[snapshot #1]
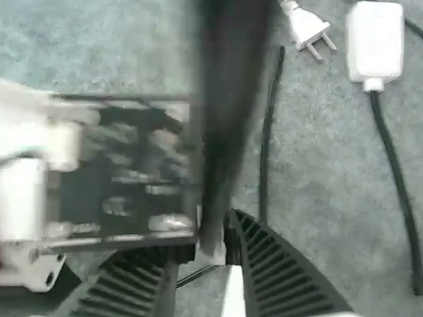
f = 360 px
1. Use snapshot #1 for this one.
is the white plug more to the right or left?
right
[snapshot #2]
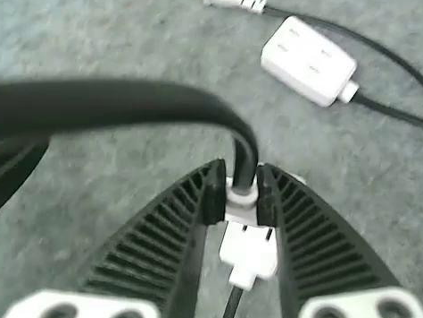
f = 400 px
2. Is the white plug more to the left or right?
right
